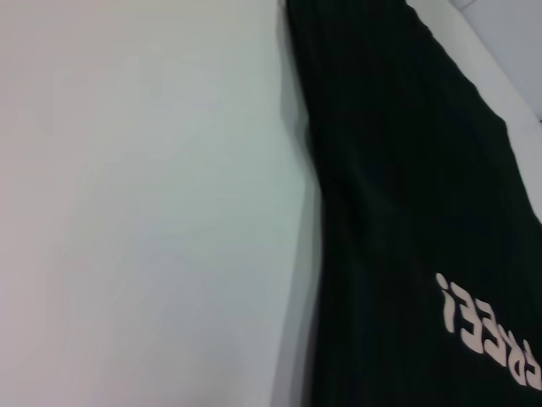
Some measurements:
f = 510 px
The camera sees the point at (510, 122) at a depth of 92.5 centimeters.
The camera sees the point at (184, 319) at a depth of 20.1 centimeters.
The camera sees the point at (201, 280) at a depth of 21.6 centimeters.
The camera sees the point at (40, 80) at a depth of 19.9 centimeters.
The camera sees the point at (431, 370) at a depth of 32.4 centimeters.
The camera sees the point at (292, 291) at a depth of 25.9 centimeters.
